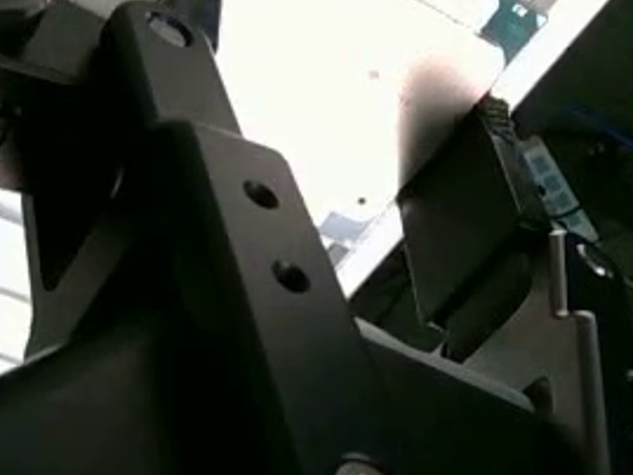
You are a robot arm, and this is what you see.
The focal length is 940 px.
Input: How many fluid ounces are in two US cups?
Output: 16 fluid ounces
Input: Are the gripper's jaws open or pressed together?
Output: The jaws are open, with a gap between them.
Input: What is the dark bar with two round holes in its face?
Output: It is part of the gripper, likely one of its finger links.
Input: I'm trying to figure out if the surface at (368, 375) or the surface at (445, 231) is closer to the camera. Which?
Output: The surface at (368, 375).
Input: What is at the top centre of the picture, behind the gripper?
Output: It is a bright white, overexposed flat surface.
